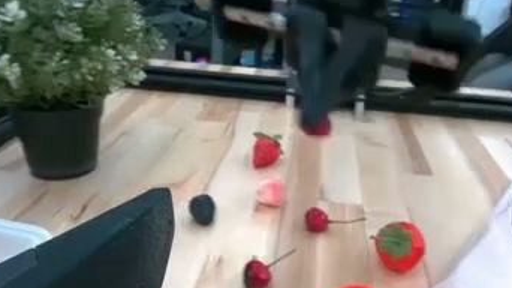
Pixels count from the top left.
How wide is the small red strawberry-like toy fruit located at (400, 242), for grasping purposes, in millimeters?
38 millimeters
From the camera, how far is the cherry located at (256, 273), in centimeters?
36.5 centimeters
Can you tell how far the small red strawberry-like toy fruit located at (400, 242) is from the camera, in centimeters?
39.7 centimeters
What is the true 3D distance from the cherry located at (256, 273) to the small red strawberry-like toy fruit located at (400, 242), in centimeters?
12.0 centimeters
